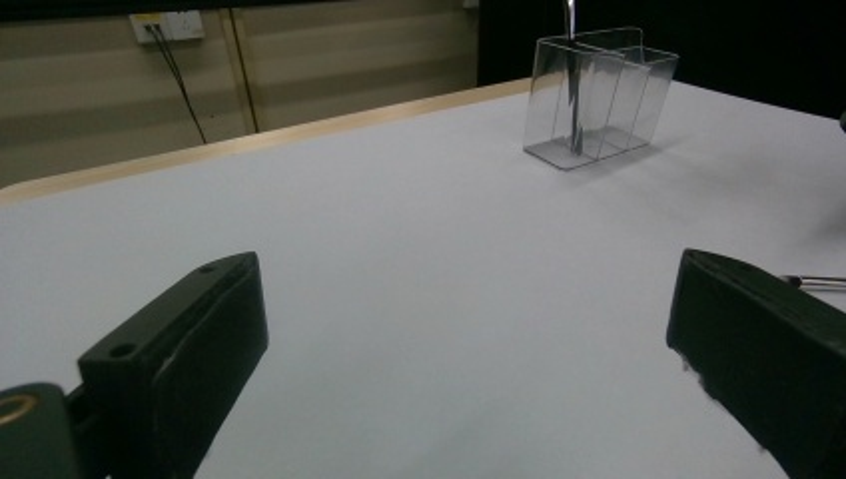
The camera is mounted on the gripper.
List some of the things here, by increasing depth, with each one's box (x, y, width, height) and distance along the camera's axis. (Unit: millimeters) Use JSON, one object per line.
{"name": "clear plastic pen holder", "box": [523, 28, 155, 142], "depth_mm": 352}
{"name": "white power outlet", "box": [130, 10, 74, 34], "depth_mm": 1197}

